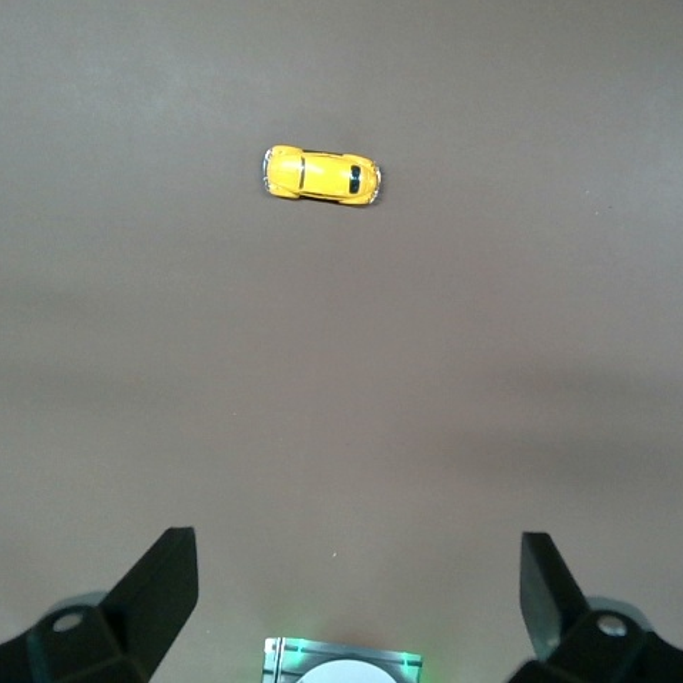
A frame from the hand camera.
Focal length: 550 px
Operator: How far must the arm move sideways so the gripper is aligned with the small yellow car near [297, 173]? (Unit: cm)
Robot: left 8.2
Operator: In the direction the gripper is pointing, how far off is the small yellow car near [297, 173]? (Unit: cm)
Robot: 37.9
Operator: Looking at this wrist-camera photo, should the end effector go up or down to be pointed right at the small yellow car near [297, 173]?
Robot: up
